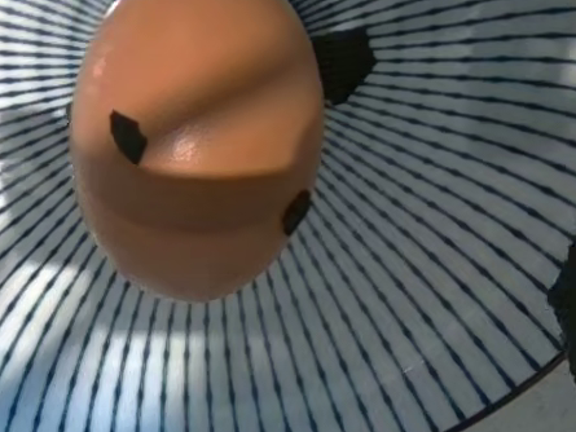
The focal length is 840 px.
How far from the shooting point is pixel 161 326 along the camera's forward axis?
0.615 ft

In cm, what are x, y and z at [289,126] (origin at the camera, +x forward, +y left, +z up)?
(13.8, 0.0, 1.4)

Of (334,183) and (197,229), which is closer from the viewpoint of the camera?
(197,229)

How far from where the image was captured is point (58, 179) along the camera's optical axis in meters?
0.172

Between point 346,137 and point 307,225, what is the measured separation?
0.021 meters

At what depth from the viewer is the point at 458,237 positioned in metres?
0.188

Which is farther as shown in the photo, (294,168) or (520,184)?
(520,184)

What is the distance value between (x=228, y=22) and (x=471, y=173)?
7.3 cm

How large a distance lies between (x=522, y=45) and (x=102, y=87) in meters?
0.087

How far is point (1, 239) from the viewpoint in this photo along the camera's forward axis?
0.574ft

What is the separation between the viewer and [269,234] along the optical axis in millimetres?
145

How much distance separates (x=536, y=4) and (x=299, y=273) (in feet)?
0.232

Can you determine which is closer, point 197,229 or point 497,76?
point 197,229

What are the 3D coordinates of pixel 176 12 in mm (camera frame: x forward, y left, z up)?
(133, 18, 32)

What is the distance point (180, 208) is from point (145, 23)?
3.0 cm

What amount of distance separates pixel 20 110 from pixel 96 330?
5.3 cm

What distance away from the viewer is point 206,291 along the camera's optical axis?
149mm

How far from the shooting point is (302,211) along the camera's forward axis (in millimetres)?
146

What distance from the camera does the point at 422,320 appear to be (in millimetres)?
191

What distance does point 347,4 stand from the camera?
16.9 centimetres

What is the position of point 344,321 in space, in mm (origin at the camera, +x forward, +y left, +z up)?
(192, -12, -24)
